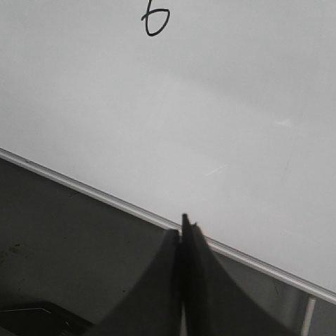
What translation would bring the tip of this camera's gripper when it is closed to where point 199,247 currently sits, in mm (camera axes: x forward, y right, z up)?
(-20, 3, 7)

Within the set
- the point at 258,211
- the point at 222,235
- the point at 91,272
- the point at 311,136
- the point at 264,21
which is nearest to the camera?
the point at 264,21

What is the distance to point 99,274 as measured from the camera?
3.800 feet

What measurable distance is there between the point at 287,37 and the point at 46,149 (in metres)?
0.364

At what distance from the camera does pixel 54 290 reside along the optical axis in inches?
44.85

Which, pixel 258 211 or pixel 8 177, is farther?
pixel 8 177

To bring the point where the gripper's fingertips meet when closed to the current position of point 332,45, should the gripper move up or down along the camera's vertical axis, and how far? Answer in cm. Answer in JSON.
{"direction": "up", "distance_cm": 14.4}

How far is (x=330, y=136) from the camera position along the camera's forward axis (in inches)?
14.11

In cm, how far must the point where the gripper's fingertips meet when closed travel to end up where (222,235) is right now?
36.8

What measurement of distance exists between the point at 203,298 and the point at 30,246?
125.0 cm

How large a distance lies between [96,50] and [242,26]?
176 millimetres

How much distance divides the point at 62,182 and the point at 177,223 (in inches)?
7.31

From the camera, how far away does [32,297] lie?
1.130 meters

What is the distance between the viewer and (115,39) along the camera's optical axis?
1.303ft

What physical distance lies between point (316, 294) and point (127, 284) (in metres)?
0.785

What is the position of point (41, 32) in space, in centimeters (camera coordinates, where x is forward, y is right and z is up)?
(42.8, -15.6, 16.6)

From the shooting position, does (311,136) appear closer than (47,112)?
Yes

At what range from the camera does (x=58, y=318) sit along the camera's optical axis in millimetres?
1008

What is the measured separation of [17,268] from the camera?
46.08 inches

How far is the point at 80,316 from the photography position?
110.0 cm

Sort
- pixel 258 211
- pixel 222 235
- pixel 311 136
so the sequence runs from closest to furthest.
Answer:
pixel 311 136 < pixel 258 211 < pixel 222 235

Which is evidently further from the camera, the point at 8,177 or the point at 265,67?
the point at 8,177

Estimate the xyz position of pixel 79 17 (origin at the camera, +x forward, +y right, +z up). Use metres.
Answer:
(0.401, -0.103, 0.174)

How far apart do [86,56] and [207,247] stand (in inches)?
14.83

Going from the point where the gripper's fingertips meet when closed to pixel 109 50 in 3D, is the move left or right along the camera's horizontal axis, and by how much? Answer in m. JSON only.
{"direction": "left", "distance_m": 0.075}

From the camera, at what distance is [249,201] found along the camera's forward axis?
1.416 feet

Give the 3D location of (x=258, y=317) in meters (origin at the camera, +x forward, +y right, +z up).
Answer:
(0.066, 0.017, -0.028)
